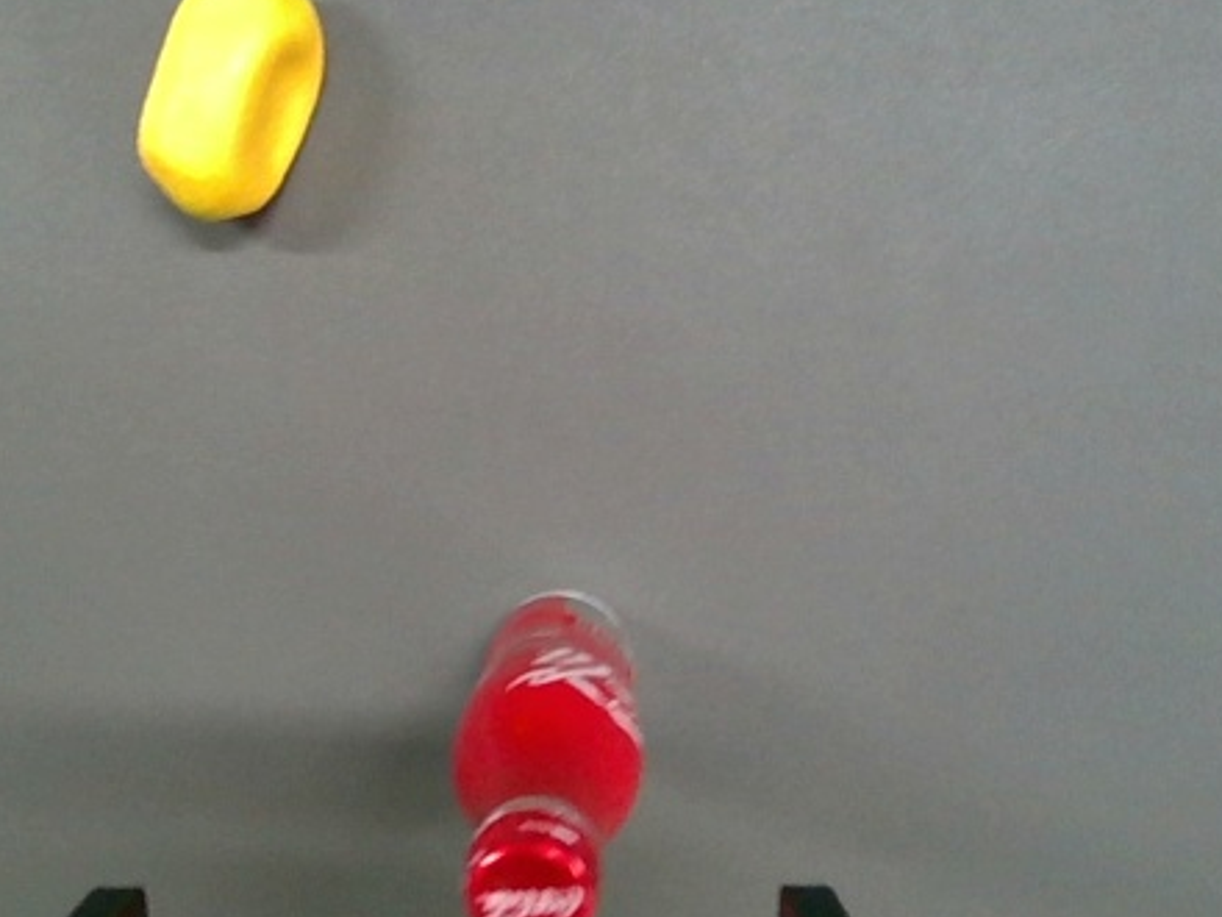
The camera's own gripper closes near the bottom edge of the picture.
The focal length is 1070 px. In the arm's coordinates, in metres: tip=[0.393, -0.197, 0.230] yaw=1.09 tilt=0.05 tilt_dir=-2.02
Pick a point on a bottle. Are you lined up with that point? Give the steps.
Bottle: at (545, 734)
Going straight down, the gripper lands at: (505, 692)
Gap right in the picture ≈ 0.010 m
Gap up in the picture ≈ -0.006 m
Picture right, in the arm's axes = (cos(yaw), sin(yaw)) = (cos(1.09), sin(1.09)) = (0.462, 0.887)
Picture up, in the arm's axes = (-sin(yaw), cos(yaw)) = (-0.887, 0.462)
Move = gap right × picture right + gap up × picture up = 0.010 × (0.462, 0.887) + (-0.006) × (-0.887, 0.462) = (0.010, 0.006) m
New position = tip + move = (0.393, -0.197) + (0.010, 0.006) = (0.403, -0.191) m
Length of the move = √(0.010² + 0.006²) = 0.012 m
Lined up (within 0.02 m)? 0.012 < 0.02, so yes
